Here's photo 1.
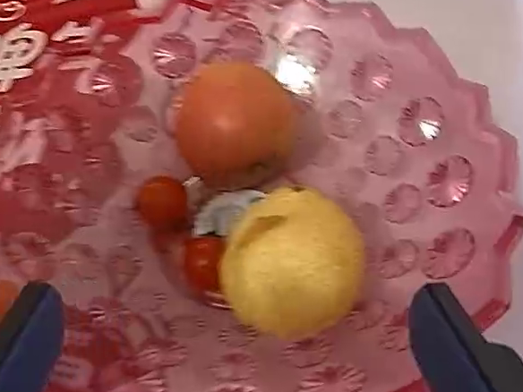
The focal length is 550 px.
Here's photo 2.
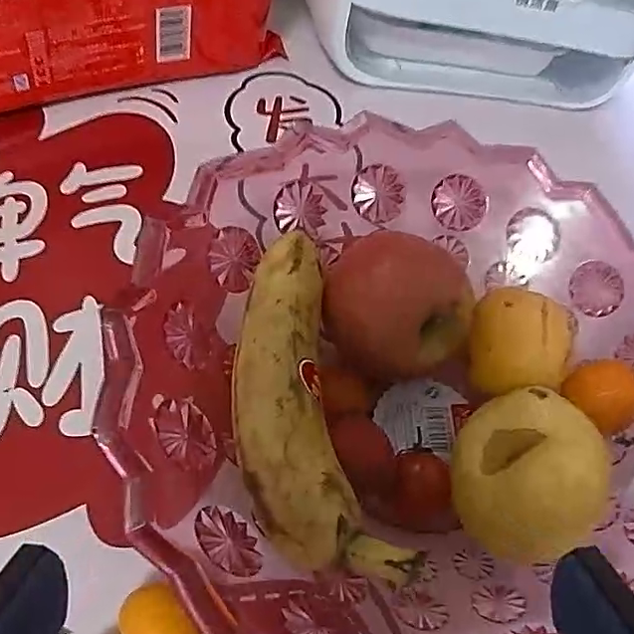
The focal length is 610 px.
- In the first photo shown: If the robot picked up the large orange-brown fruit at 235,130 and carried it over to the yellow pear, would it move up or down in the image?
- down
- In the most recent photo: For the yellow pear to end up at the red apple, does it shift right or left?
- left
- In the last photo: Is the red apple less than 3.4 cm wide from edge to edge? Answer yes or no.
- no
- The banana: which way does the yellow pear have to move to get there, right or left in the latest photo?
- left
